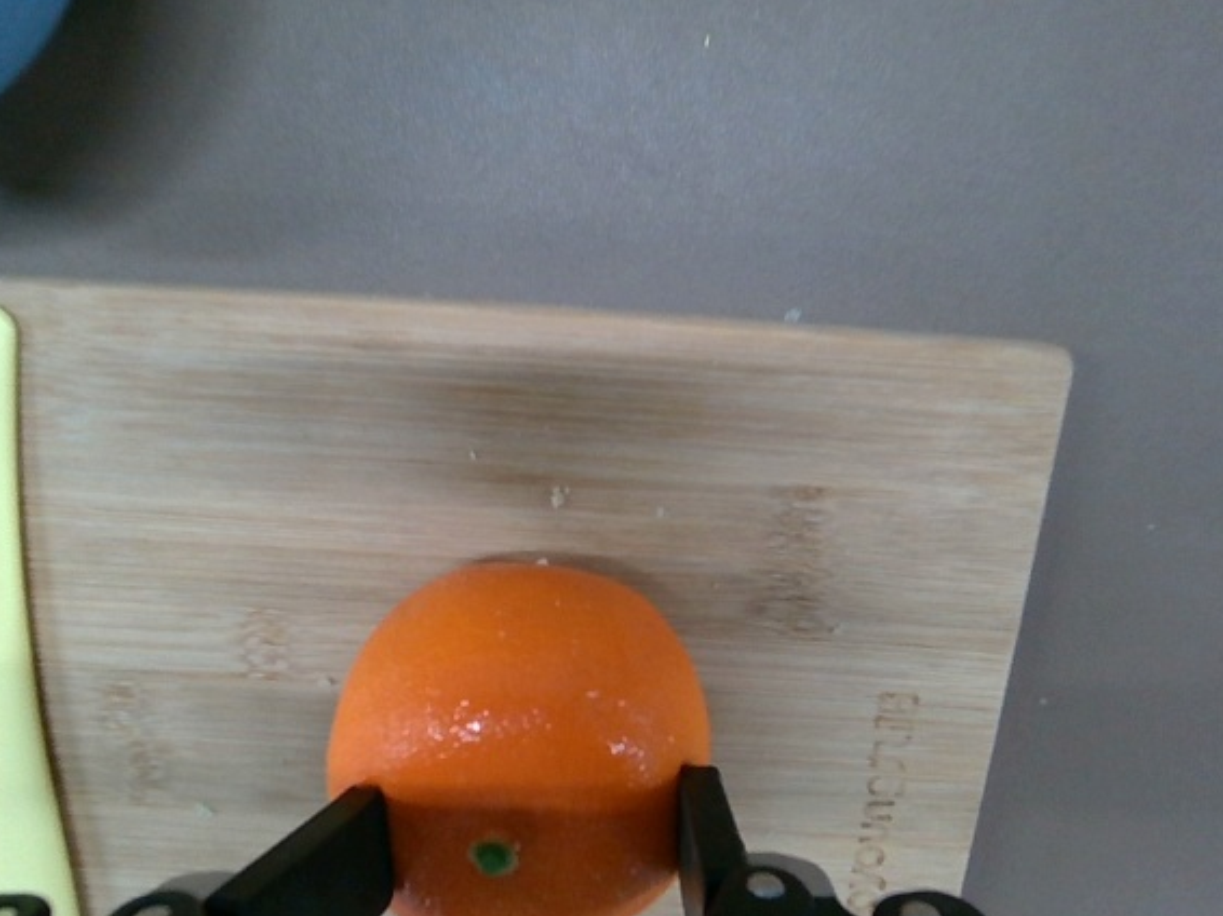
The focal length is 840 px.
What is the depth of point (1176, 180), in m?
0.185
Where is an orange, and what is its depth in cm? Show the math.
Location: (521, 709)
Endpoints: (389, 824), (691, 665)
Span in pixels = sqrt((691 - 389)**2 + (824 - 665)**2) = 341 px
Real span ~ 6.4 cm
Depth = focal length * real span / span in pixels = 840 * 6.4 / 341 = 15.8 cm
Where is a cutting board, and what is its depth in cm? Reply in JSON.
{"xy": [258, 465], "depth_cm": 18.6}
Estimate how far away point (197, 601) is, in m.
0.194
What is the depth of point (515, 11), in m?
0.175
